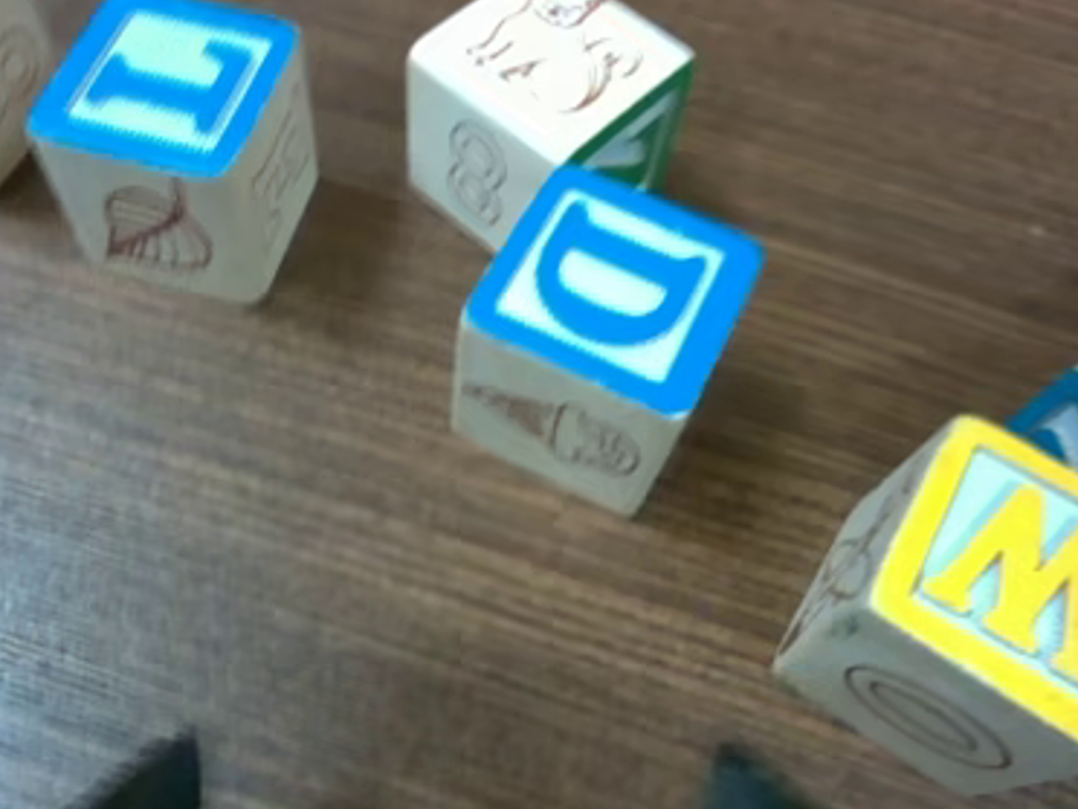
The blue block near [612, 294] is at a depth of 11.8cm.
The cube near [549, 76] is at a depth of 13.4cm.
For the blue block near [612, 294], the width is 3.0cm.
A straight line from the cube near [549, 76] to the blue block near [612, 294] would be 3.8cm long.
